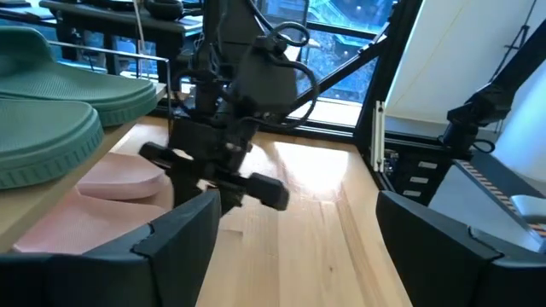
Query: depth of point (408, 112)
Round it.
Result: 298 centimeters
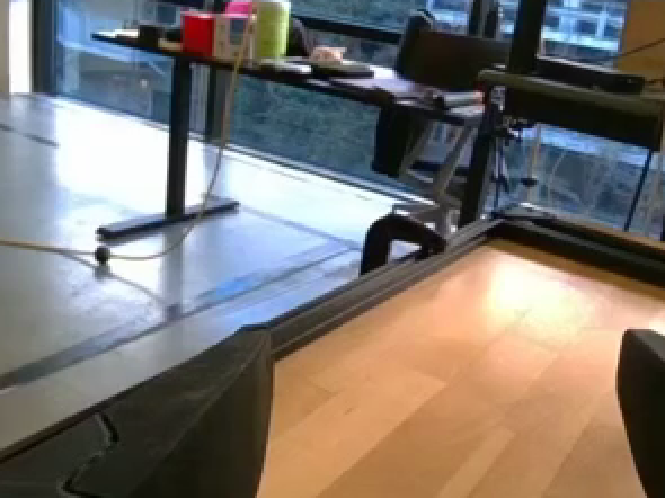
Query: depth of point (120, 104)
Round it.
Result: 457 centimeters
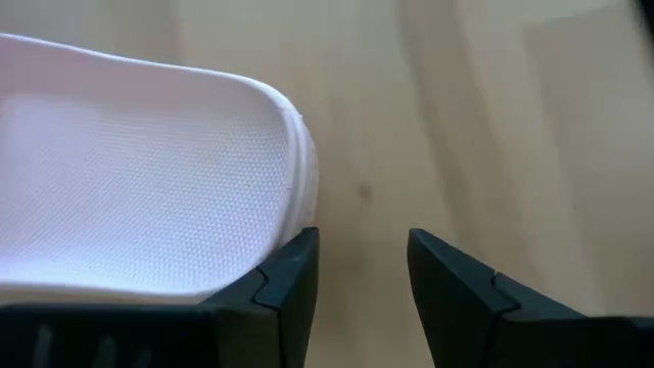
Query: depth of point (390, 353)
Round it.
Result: 12 centimeters
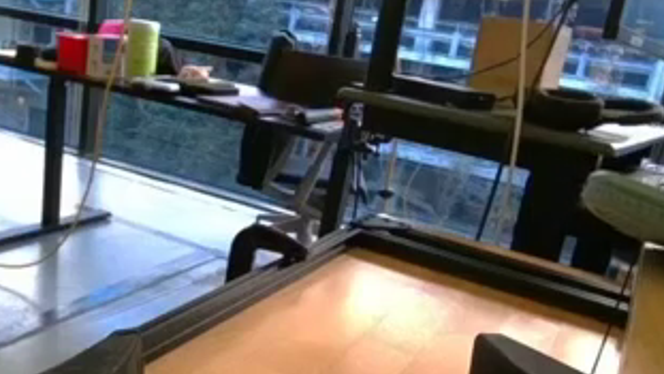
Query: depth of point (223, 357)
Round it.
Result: 51 centimeters
